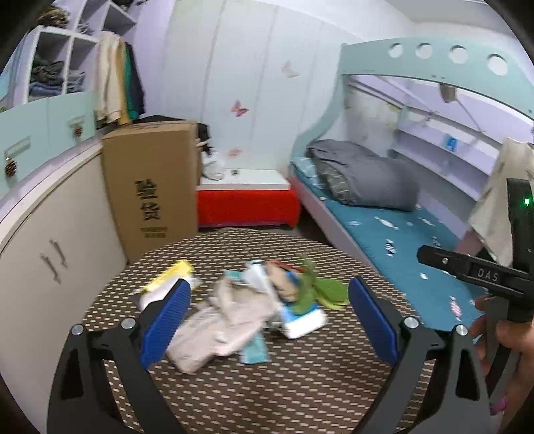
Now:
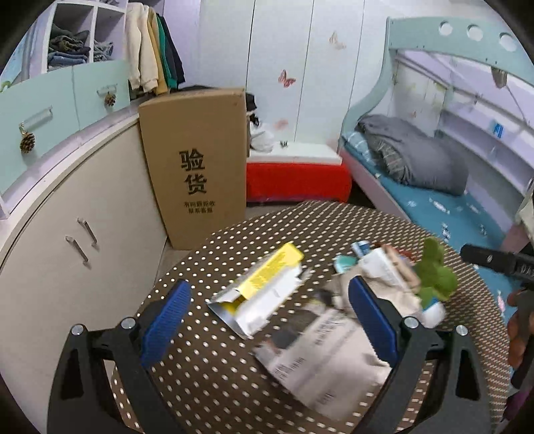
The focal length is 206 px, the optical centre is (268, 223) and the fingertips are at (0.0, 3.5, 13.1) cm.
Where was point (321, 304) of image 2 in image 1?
[206, 303]
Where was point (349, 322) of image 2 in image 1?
[218, 315]
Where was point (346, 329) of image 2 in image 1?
[212, 319]
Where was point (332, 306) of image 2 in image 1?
[212, 305]
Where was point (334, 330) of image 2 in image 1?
[206, 319]
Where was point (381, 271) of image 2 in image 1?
[253, 282]
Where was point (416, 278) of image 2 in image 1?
[292, 288]
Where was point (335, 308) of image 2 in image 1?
[214, 306]
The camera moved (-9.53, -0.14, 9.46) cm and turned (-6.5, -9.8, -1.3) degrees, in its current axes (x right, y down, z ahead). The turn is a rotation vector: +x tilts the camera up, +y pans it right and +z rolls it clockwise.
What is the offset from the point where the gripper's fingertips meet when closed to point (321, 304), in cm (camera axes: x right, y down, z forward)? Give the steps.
Same point in image 1: (206, 303)
Lens distortion: too large to triangulate
Depth ~ 18.5 cm
Right of the camera ~ 5.1 cm
Down from the camera ~ 7.9 cm
From the fingertips = (right, down, depth) - fingertips = (5.1, 7.9, 18.5) - (0.0, 3.5, 13.1) = (5.1, 4.4, 5.4) cm
If I closed now, would that point be between the fingertips? no
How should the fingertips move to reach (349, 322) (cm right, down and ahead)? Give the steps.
Same point in image 1: (218, 315)
Lens distortion: too large to triangulate
Depth ~ 15.2 cm
Right of the camera ~ 7.0 cm
Down from the camera ~ 8.6 cm
From the fingertips = (right, down, depth) - fingertips = (7.0, 8.6, 15.2) - (0.0, 3.5, 13.1) = (7.0, 5.1, 2.1) cm
If I closed now, would that point be between the fingertips? no
